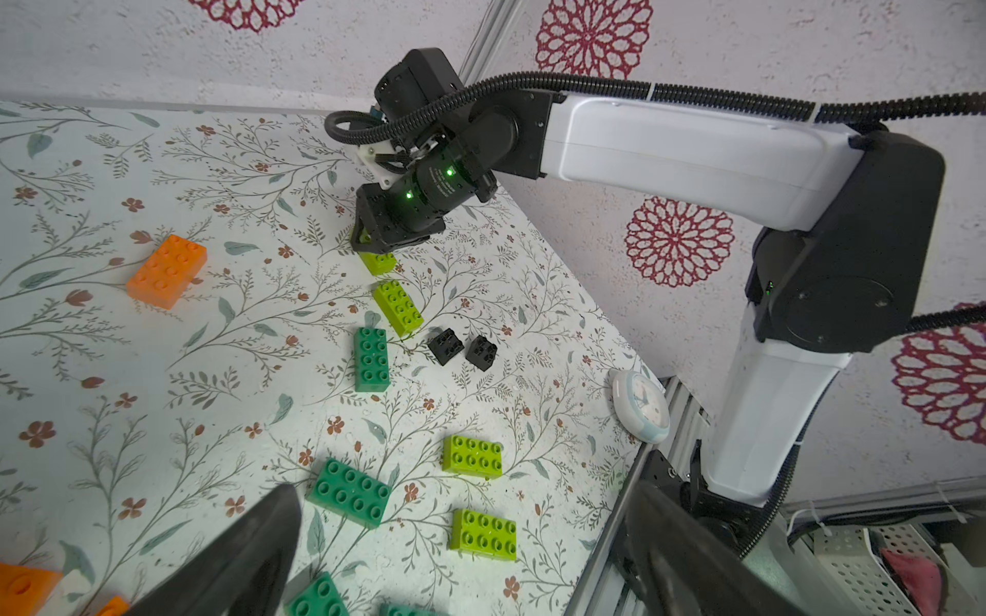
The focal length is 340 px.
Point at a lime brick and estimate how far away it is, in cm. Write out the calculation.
Position in the image: (470, 456)
Opposite edges: (443, 451), (501, 461)
Size in pixels = sqrt((501 - 443)**2 + (461 - 451)**2) = 59 px
Real size ~ 6.6 cm
Depth = focal length * real size / size in pixels = 340 * 6.6 / 59 = 38.0 cm
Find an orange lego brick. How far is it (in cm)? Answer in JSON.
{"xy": [159, 283], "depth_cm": 30.6}
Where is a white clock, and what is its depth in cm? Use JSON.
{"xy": [638, 394], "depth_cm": 55.1}
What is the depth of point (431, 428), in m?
0.385
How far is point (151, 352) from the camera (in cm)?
29.6
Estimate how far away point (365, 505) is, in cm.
29.6
